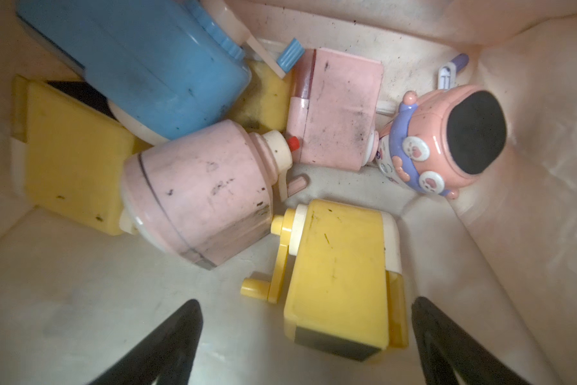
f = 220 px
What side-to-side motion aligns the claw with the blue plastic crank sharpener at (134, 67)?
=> 3.4 inches left
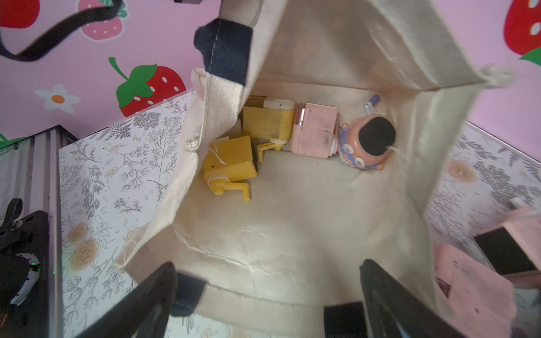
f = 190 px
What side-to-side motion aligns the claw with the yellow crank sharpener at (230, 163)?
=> 2.3 inches left
